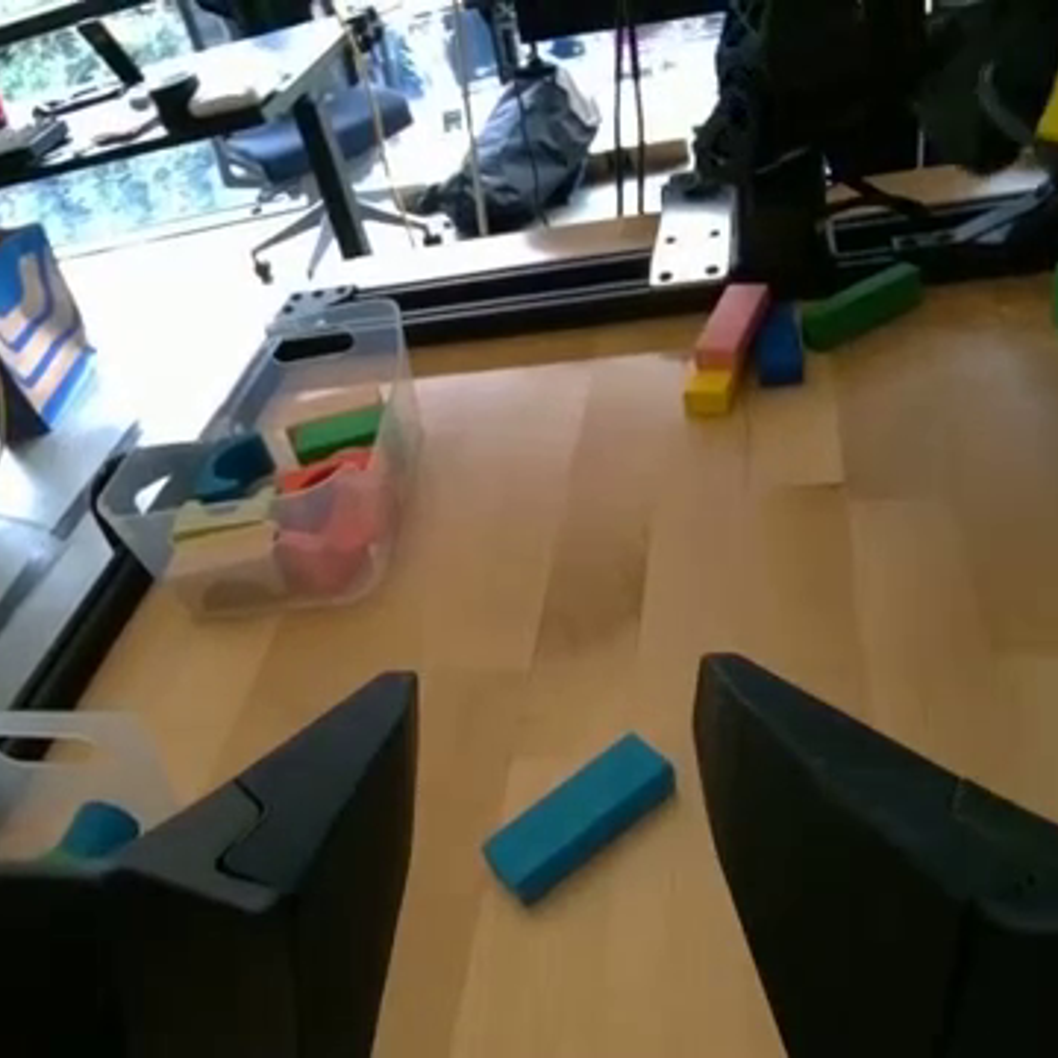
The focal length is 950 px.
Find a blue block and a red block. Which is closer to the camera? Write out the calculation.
Blue block: at (618, 789), depth ≈ 35.7 cm
Red block: at (736, 318), depth ≈ 55.9 cm
Compare the depths: 35.7 < 55.9
Answer: blue block
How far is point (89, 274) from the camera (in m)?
3.597
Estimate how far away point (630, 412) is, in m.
0.564
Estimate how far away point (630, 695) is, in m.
0.407
